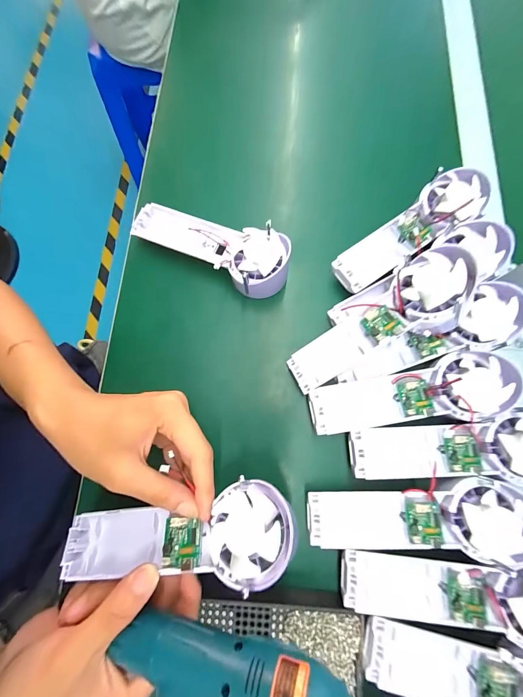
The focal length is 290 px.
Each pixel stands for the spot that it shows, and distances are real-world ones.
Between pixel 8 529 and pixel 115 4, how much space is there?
0.984 metres

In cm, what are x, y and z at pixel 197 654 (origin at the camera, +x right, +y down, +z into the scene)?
(-3.9, 18.4, 17.2)

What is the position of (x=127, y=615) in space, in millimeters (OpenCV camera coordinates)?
(-84, 169, 180)

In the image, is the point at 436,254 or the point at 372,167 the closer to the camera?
the point at 436,254

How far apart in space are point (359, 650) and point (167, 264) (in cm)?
38.6

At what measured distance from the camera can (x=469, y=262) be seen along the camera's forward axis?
0.230 meters

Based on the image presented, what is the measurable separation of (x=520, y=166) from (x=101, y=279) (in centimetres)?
144.0

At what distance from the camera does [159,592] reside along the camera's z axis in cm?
21.7

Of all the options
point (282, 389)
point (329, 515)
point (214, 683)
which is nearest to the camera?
point (214, 683)

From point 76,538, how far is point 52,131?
172.9 cm

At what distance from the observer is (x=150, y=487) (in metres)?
0.197

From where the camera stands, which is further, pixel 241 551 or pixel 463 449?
pixel 463 449

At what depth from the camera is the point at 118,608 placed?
0.180 m

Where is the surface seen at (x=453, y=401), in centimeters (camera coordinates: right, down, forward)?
(17.5, 4.9, 26.0)

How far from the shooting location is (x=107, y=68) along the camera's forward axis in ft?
2.570

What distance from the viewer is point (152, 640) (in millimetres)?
181

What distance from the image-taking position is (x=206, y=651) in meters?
0.173

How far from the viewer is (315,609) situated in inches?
9.05

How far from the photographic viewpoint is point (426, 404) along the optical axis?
10.17 inches

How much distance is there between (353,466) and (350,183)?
0.756 meters

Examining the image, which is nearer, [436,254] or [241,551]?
[241,551]

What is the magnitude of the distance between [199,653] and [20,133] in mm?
1832

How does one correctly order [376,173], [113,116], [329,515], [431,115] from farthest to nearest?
[113,116], [376,173], [431,115], [329,515]
